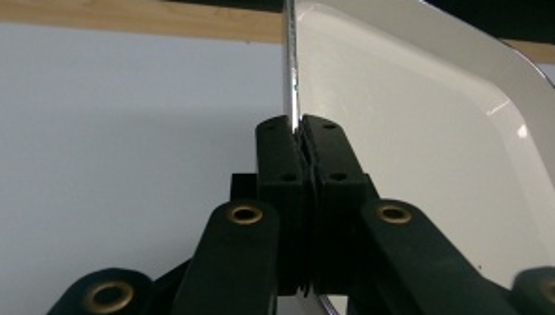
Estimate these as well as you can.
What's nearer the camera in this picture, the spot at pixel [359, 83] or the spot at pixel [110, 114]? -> The spot at pixel [359, 83].
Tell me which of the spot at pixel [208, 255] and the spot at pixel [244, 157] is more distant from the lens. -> The spot at pixel [244, 157].
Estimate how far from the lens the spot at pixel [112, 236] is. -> 7.2 in.
